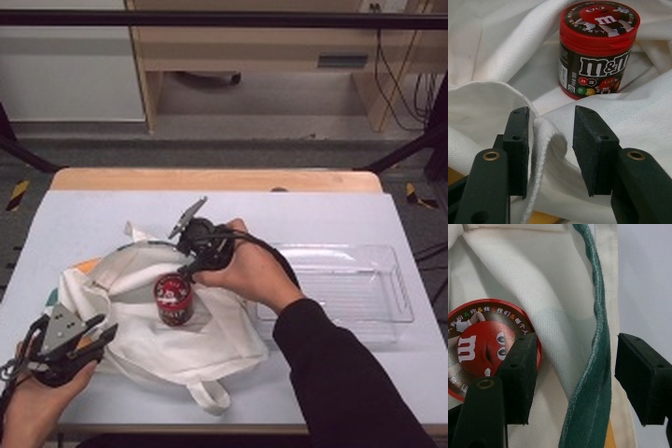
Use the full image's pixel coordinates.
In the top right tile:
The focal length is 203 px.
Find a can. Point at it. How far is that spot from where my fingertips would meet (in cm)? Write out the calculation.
Where the fingertips would meet: at (548, 125), depth ≈ 11.4 cm
Can: at (596, 46), depth ≈ 15.3 cm
Ahead = object depth - fingertip depth = 15.3 - 11.4 = 3.9 cm
Right of the fingertips ≈ 4.0 cm
Down from the fingertips ≈ -5.7 cm
Straight-line distance = sqrt(ahead^2 + right^2 + down^2) = sqrt(3.9^2 + 4.0^2 + (-5.7)^2) = 8.0 cm
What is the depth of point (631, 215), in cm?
6.4
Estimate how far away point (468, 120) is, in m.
0.139
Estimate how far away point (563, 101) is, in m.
0.207
